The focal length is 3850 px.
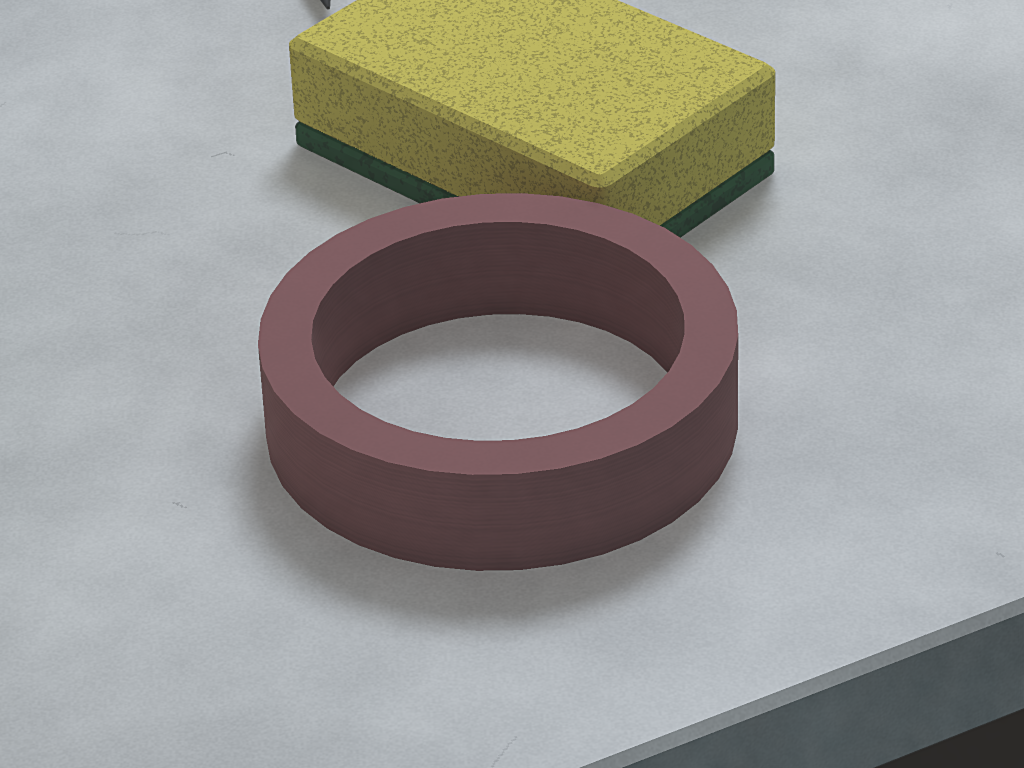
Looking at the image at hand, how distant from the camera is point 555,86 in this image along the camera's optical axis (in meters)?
0.84

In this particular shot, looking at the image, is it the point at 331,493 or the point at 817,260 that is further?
the point at 817,260

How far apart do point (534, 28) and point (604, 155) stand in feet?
0.18

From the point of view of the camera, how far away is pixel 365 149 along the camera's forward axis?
864 millimetres

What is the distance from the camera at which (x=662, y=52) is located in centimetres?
85.5

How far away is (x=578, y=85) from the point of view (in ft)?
2.77

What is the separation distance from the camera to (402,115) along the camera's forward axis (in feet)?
2.79

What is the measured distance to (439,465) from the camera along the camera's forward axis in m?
0.75

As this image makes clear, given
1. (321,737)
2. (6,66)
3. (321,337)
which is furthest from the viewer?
(6,66)

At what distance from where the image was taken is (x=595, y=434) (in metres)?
0.75

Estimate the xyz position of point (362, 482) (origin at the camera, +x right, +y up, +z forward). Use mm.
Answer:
(-29, -19, 754)

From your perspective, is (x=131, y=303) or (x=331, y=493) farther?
(x=131, y=303)

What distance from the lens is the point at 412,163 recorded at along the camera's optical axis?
0.85 metres

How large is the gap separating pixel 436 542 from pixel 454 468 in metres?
0.02

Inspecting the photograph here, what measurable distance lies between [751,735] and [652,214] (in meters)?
0.15

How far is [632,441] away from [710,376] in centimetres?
2.6

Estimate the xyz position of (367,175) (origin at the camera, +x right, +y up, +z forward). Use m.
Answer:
(-0.033, 0.047, 0.868)

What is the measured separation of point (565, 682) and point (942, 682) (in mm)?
75

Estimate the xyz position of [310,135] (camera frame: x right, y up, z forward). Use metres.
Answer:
(-0.046, 0.057, 0.876)

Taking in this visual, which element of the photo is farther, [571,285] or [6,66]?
[6,66]

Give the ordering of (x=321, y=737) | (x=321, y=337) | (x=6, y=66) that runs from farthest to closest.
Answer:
1. (x=6, y=66)
2. (x=321, y=337)
3. (x=321, y=737)

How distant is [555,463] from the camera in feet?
2.44

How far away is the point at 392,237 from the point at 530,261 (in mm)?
31
